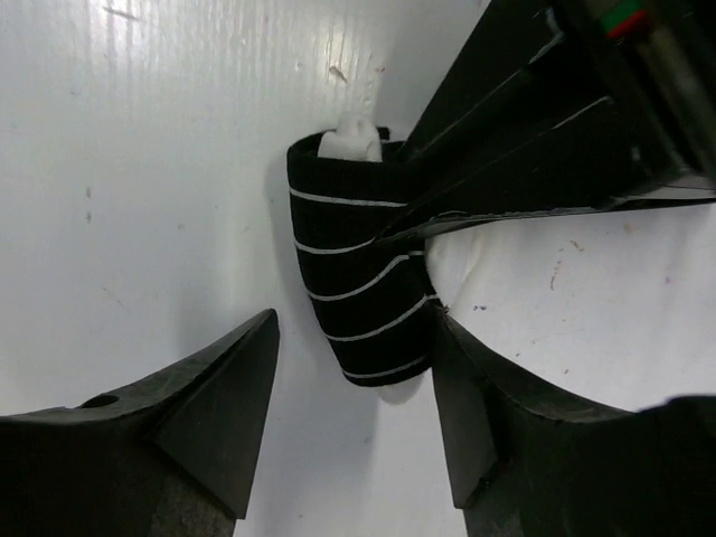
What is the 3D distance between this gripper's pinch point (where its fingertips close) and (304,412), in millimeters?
55

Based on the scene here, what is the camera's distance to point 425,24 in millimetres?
151

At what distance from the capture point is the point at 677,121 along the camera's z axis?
0.083m

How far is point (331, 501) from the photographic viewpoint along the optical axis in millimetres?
196

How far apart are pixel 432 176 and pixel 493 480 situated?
3.34 inches

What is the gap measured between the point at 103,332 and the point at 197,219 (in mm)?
51

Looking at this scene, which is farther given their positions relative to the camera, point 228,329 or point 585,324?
point 585,324

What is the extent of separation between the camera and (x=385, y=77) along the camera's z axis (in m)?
0.153

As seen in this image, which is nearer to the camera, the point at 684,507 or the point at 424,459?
the point at 684,507

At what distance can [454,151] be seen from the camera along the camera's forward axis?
0.122m

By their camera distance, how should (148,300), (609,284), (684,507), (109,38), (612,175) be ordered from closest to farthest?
(684,507)
(612,175)
(109,38)
(148,300)
(609,284)

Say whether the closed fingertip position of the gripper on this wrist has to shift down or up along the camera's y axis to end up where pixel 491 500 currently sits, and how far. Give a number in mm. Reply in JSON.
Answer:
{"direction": "down", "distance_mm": 23}

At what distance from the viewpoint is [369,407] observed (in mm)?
188

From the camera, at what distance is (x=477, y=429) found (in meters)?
0.082

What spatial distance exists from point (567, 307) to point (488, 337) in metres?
0.042

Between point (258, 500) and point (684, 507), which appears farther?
point (258, 500)

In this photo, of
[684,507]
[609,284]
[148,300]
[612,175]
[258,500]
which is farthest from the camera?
[609,284]

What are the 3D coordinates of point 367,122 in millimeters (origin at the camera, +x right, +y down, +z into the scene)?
(0, -50, 154)

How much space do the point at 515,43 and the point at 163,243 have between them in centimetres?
12.1

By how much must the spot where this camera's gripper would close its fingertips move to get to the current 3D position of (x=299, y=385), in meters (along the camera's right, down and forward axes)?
(-0.022, 0.029, 0.026)

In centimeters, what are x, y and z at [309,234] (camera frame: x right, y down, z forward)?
(-1.9, -1.0, 14.2)

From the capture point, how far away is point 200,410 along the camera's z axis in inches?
3.24

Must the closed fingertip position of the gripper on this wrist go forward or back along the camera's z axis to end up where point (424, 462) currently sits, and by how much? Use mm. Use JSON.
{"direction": "forward", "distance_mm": 55}

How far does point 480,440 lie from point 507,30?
9.1cm

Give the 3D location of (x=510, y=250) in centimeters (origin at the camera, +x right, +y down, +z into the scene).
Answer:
(6.1, -0.7, 18.5)

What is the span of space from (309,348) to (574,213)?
109 millimetres

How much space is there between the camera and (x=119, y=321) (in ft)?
0.493
